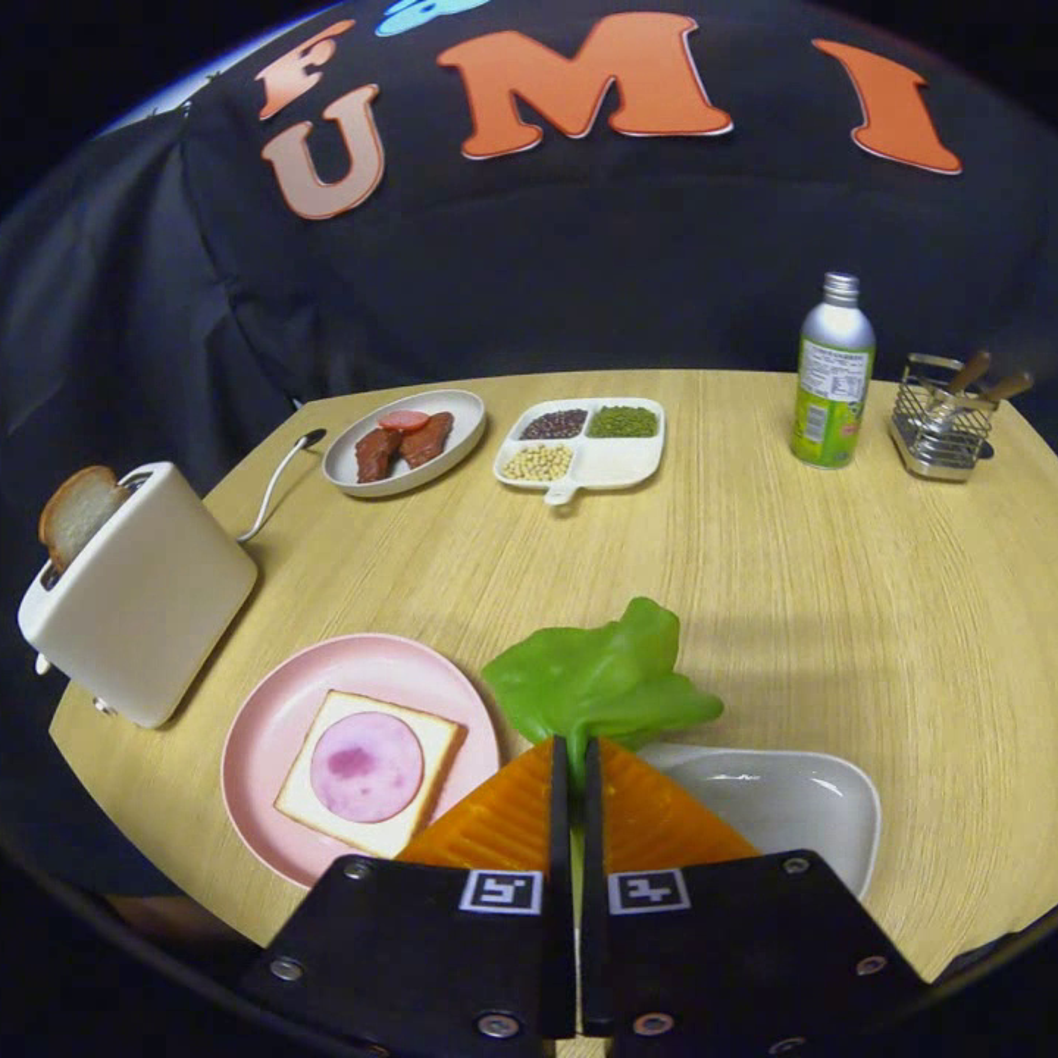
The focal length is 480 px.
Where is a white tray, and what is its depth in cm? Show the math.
Position in the image: (614, 460)
Endpoints: (496, 456), (663, 445)
Apparent size = √((663 − 496)² + (456 − 445)²) = 167 px
Physical size ≈ 16.1 cm
Distance = focal length × physical size ÷ apparent size = 480 × 16.1 ÷ 167 = 46.3 cm
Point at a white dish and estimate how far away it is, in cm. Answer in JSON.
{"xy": [457, 401], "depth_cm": 56.9}
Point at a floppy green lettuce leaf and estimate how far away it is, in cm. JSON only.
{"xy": [582, 681], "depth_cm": 15.8}
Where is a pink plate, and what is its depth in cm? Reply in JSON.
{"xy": [379, 666], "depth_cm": 28.9}
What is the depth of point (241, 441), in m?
0.908
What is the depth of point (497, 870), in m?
0.073
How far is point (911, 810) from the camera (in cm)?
17.2
